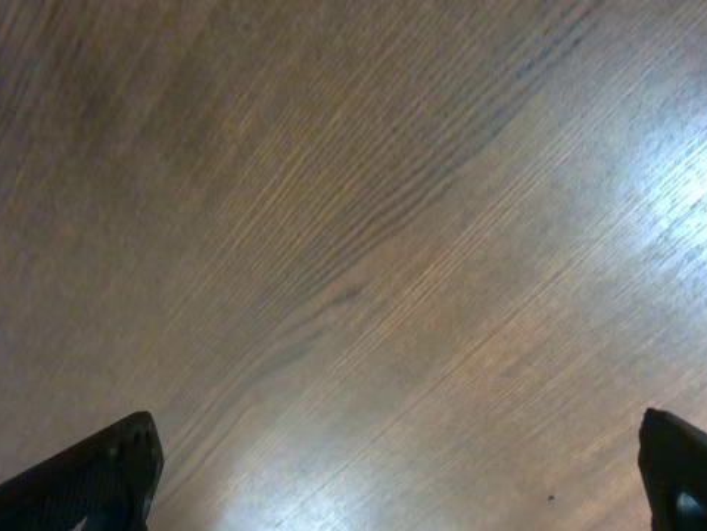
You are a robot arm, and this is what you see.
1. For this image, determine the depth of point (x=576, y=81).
About 20.8cm.
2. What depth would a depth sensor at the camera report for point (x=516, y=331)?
About 26.2cm.
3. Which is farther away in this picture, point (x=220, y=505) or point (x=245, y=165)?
Point (x=220, y=505).
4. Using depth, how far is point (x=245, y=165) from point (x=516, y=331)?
About 16.9cm.
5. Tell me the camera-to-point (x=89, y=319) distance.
About 27.7cm.
